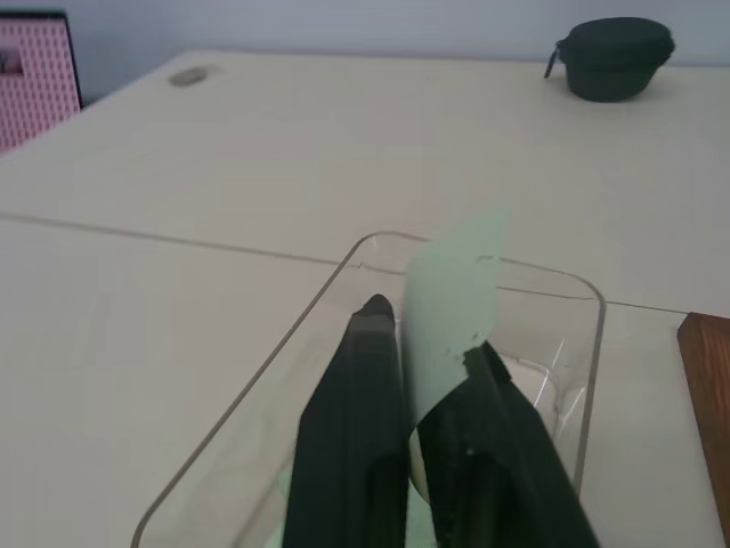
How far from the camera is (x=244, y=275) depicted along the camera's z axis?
341mm

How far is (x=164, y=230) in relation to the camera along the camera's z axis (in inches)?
15.37

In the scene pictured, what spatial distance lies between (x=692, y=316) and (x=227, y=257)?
317 millimetres

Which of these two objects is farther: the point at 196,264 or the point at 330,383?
the point at 196,264

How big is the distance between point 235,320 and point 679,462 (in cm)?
26.2

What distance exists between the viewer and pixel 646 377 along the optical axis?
0.246m

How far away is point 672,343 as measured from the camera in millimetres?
262

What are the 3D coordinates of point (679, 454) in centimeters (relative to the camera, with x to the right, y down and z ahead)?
(15.1, 8.5, 21.5)

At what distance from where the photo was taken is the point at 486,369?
0.067 meters

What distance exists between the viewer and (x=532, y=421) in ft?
0.210

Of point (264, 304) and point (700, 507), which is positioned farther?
point (264, 304)

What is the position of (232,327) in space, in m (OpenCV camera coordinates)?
(-0.089, 0.033, 0.303)

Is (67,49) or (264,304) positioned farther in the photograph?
(67,49)

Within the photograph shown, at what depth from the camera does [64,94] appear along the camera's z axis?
2.767 ft

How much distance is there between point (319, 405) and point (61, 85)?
1.030 metres

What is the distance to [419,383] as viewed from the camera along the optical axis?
71 millimetres

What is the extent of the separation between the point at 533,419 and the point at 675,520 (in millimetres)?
191
